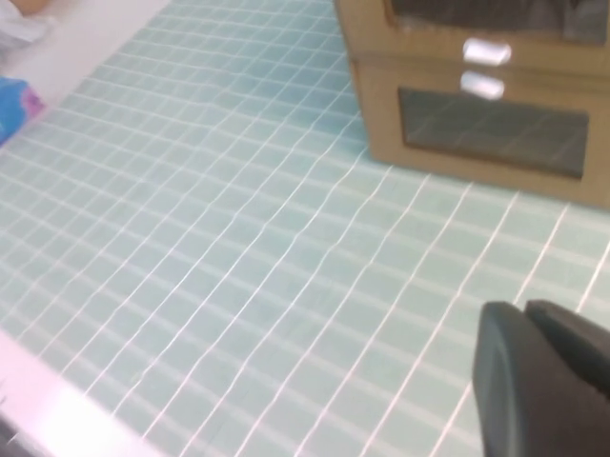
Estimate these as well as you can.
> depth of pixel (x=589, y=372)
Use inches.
It's 3.3 in away.
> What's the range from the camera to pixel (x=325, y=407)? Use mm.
503 mm or so.
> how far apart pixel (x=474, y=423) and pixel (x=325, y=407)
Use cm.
Around 12.3 cm, point to point.
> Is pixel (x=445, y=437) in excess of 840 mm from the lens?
No.
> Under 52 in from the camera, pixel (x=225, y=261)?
Yes.
